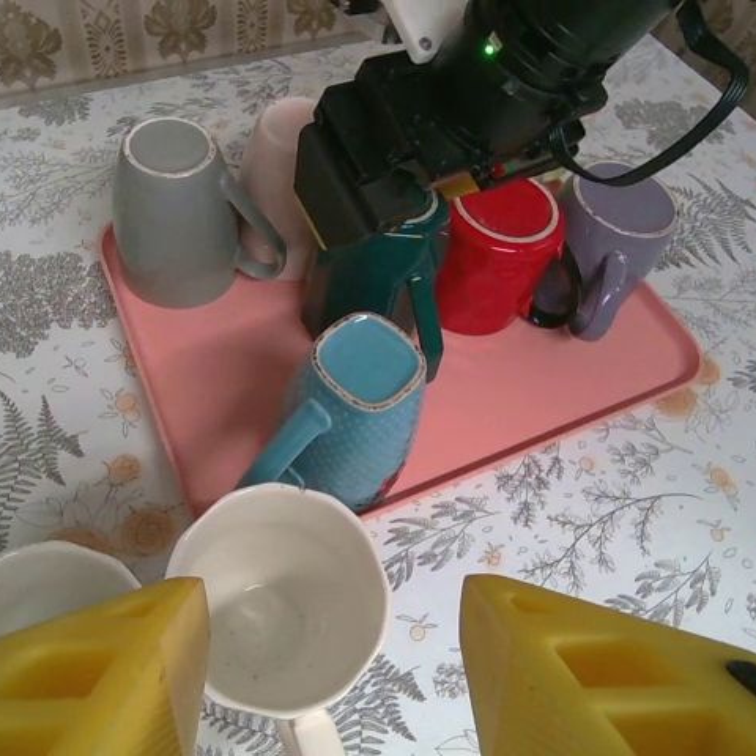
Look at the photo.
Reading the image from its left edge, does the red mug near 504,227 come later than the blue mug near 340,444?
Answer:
Yes
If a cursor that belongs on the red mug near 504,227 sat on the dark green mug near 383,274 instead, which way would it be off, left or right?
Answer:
Left
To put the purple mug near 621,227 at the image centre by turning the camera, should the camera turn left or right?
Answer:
Right
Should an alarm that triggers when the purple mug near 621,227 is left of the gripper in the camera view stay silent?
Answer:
Yes
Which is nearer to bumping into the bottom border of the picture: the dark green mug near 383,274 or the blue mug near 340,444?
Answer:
The blue mug
